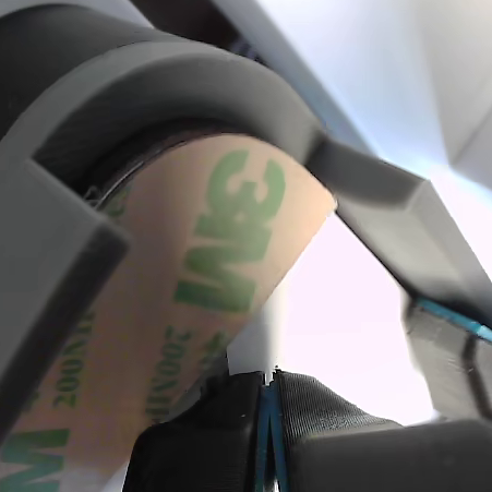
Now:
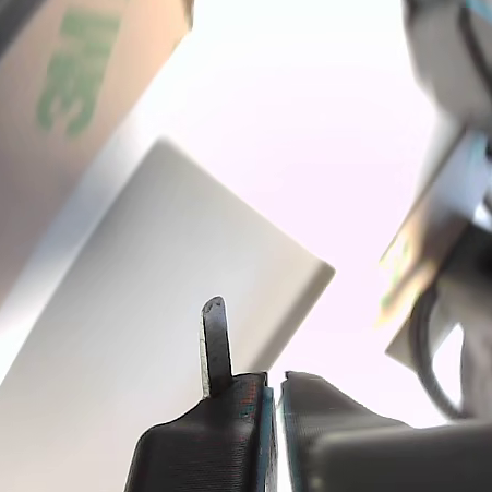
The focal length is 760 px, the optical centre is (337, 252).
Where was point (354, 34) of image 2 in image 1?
[344, 367]
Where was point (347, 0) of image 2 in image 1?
[337, 338]
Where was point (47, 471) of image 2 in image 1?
out of view
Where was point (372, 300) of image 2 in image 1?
out of view
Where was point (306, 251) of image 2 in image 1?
out of view
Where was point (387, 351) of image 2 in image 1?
out of view
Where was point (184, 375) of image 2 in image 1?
out of view
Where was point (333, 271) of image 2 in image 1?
out of view
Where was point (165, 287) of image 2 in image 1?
out of view
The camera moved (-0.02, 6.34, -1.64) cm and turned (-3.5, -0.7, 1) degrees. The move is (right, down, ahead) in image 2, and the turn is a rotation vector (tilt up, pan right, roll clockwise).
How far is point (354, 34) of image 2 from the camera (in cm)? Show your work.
Match in image 1: (344, 367)
Lens distortion: too large to triangulate
Estimated depth ~ 16.6 cm
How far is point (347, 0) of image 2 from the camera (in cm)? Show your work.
Match in image 1: (337, 338)
Lens distortion: too large to triangulate
Estimated depth ~ 15.9 cm
